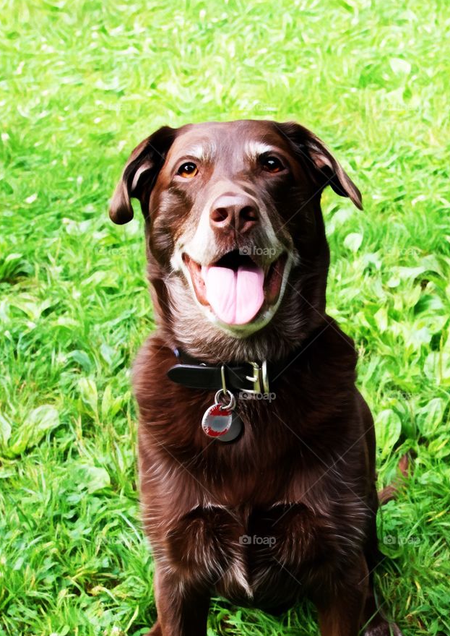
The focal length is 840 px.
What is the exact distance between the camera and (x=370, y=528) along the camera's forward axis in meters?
2.25

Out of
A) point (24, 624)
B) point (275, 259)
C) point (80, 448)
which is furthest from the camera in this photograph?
point (80, 448)

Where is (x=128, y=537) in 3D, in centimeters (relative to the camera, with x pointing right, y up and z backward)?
(-30, -68, -260)

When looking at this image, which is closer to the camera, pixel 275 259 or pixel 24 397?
pixel 275 259

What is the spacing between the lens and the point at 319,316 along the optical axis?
6.93 feet

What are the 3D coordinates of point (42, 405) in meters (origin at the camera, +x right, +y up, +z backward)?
(-0.67, -0.32, -3.10)

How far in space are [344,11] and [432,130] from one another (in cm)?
216

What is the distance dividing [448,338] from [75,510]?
1.47 meters

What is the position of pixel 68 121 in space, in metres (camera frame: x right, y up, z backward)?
(-0.97, 1.22, -5.31)

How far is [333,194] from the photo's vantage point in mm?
4166

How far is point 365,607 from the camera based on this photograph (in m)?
2.37

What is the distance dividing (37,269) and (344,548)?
2.37 meters

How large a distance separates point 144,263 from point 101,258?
0.23 metres

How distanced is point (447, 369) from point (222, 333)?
1.23m

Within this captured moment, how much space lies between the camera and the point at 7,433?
3.00 m

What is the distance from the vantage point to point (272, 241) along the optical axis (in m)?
1.93

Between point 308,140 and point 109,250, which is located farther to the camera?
point 109,250

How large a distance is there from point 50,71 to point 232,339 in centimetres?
456

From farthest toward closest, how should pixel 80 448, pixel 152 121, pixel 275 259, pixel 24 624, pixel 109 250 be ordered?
pixel 152 121 > pixel 109 250 > pixel 80 448 > pixel 24 624 > pixel 275 259

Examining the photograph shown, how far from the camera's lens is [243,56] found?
19.1 ft

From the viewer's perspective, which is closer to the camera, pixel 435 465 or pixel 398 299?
pixel 435 465

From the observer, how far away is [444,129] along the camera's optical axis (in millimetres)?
4603

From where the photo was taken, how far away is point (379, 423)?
285 centimetres
